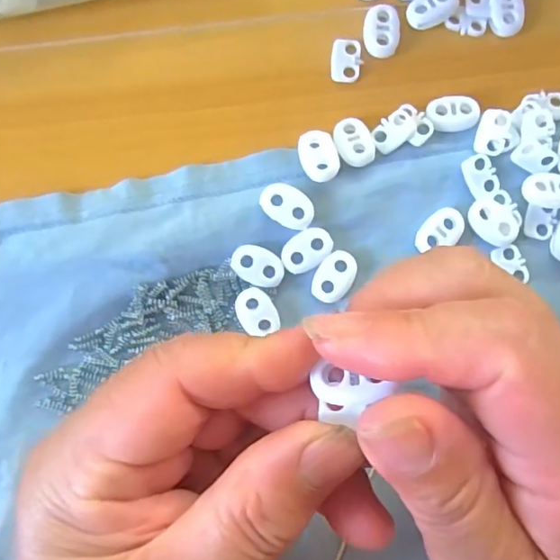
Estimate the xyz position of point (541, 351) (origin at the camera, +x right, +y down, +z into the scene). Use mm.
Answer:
(53, 14, 104)

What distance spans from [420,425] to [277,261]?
126mm

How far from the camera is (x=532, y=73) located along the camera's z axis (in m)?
0.226

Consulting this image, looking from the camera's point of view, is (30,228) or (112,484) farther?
(30,228)

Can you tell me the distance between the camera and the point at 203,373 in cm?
12.2

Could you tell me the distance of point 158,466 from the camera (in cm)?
12.6

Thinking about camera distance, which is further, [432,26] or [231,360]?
[432,26]

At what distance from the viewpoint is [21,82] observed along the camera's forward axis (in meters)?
0.235

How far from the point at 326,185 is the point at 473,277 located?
11.0 centimetres

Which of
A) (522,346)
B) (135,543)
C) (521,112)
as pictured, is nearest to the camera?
(522,346)

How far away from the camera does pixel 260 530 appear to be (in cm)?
12.0

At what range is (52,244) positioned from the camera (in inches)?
8.81

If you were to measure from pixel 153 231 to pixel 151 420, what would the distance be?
11.6 cm

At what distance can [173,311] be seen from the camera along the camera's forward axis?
22.6cm

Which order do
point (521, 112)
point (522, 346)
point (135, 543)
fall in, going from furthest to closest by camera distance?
1. point (521, 112)
2. point (135, 543)
3. point (522, 346)

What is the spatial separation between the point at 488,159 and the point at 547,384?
0.140 m

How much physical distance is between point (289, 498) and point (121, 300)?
5.10 inches

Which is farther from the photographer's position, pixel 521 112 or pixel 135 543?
pixel 521 112

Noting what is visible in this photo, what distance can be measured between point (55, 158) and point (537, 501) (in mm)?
221

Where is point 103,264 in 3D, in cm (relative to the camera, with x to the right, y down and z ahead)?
(-7.1, -0.6, 22.1)

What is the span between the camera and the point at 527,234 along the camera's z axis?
22.1 centimetres

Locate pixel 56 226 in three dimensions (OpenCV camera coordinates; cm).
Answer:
(-9.2, -2.2, 22.7)

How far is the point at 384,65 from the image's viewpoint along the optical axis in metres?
0.228
